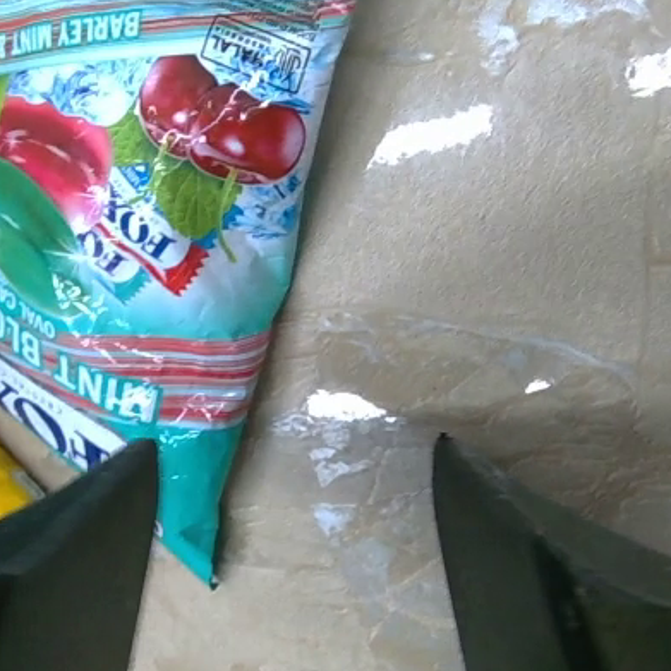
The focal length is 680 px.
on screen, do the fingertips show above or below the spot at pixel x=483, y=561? above
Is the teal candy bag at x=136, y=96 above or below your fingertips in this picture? above
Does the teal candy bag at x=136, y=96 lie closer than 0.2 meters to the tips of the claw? yep
